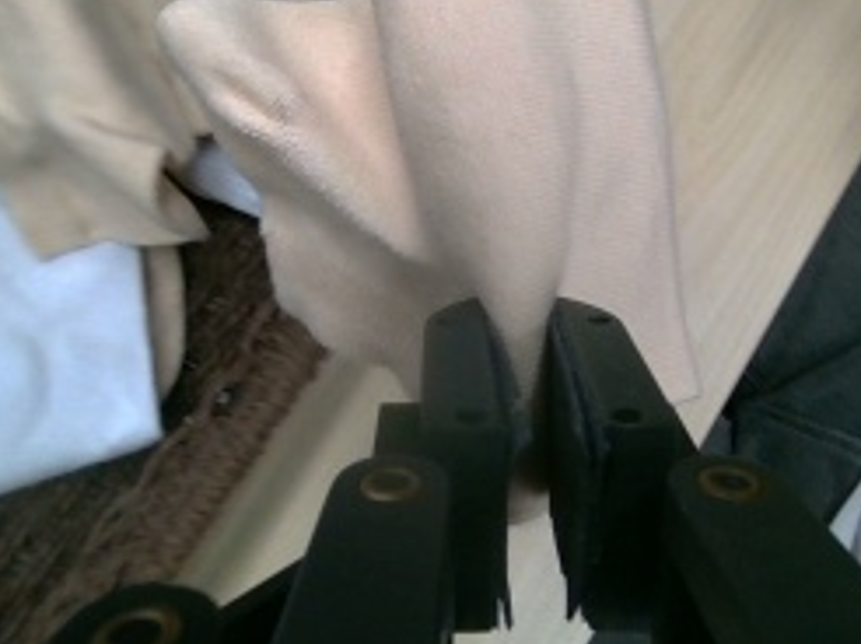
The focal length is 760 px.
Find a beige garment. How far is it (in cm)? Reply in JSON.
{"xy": [435, 110], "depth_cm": 9.7}
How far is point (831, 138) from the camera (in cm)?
33.8
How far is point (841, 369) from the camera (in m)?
0.421
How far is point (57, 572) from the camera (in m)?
0.240
